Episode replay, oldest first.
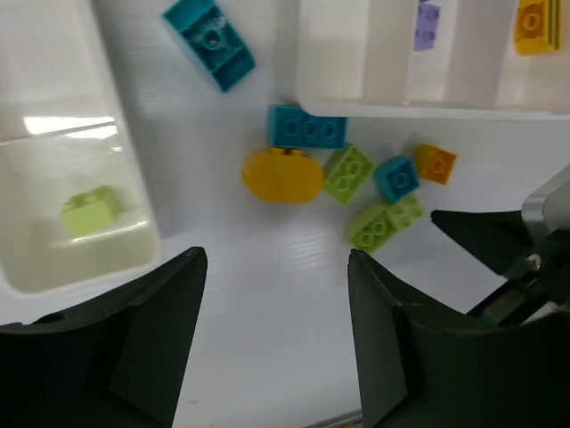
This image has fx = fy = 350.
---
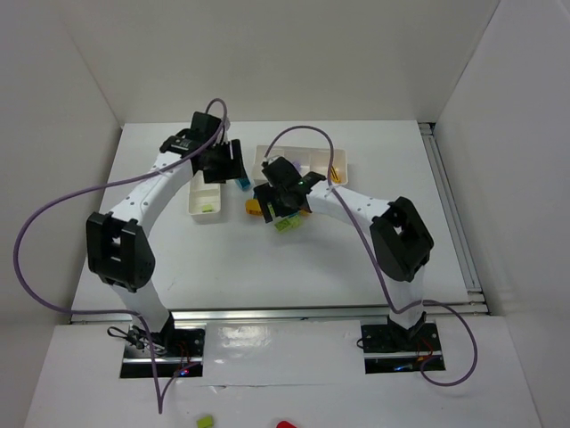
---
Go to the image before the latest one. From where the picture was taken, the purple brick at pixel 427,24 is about 28.3 cm away.
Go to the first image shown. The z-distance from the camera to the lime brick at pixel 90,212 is 24.1 cm.
